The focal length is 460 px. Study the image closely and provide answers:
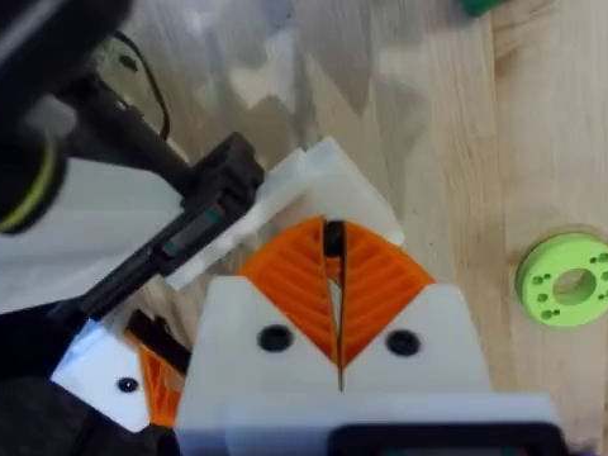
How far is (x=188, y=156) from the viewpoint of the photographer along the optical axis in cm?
37.2

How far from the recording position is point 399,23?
325mm

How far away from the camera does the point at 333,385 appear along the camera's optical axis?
122 mm

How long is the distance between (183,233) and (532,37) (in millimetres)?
293

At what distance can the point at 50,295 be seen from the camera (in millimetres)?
164

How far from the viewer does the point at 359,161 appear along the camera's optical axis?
36.9 cm

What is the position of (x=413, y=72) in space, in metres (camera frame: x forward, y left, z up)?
(0.338, -0.081, 0.116)

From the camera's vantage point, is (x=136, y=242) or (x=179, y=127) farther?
(x=179, y=127)

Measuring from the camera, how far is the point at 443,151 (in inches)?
14.29

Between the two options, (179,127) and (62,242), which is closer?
(62,242)

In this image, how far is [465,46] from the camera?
0.329 meters

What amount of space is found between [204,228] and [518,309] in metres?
0.351

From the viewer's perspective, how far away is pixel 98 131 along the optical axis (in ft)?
0.579

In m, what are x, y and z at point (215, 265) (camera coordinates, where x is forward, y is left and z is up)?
(0.411, 0.076, -0.033)

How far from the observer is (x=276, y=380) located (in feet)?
0.405

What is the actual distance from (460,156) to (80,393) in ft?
0.989

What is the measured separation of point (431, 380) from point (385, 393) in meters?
0.015

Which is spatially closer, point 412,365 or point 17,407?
point 412,365

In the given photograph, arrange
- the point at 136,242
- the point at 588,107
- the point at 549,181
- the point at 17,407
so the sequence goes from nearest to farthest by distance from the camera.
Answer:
the point at 136,242 → the point at 588,107 → the point at 549,181 → the point at 17,407

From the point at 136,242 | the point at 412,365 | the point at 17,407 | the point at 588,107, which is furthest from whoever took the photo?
the point at 17,407

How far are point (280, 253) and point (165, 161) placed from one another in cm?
6.1

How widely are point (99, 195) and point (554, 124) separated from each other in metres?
0.340

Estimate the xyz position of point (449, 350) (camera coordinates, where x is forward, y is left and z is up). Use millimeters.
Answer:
(134, -42, -36)
